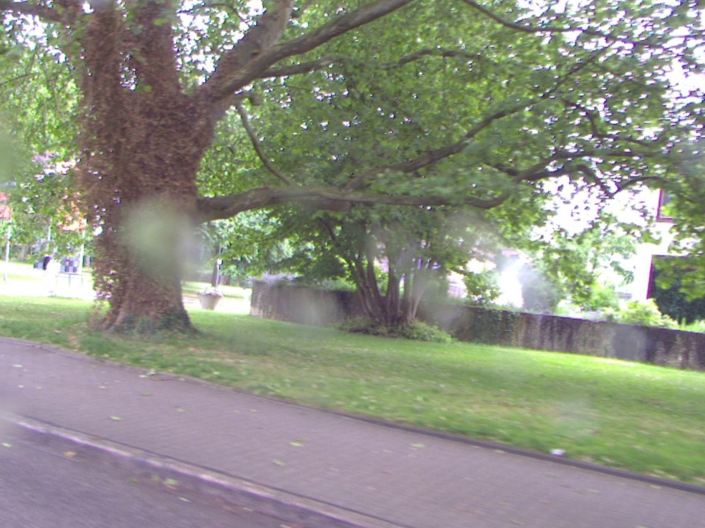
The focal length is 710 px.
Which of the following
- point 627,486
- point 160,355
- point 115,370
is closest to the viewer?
point 627,486

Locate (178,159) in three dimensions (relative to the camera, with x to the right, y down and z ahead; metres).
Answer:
(-3.20, -1.84, 13.11)

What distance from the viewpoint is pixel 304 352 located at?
14.5m

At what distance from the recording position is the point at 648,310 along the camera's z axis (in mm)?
24084

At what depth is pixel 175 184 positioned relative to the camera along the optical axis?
13.1m

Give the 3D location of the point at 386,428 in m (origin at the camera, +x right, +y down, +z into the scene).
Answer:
(0.39, 1.80, 7.92)

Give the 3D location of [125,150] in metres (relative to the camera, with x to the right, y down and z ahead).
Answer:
(-3.79, -1.81, 11.90)

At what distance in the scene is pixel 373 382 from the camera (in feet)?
35.0

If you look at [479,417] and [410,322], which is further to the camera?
[410,322]

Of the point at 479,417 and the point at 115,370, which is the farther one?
the point at 115,370

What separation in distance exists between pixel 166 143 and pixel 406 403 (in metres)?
6.99

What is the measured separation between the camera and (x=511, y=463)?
685 centimetres

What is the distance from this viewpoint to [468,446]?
745cm

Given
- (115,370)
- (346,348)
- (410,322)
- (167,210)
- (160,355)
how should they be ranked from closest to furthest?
1. (115,370)
2. (160,355)
3. (167,210)
4. (346,348)
5. (410,322)

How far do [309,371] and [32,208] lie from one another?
40.4 feet

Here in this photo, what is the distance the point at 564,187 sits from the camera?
16.1 metres

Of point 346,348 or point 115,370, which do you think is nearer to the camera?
point 115,370

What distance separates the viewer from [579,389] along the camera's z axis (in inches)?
527

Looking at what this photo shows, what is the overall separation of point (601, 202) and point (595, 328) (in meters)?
9.38

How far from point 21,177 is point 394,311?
13209 millimetres

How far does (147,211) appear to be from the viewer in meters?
12.5

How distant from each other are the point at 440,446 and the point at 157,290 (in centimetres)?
730

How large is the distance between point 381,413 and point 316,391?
1.15 meters
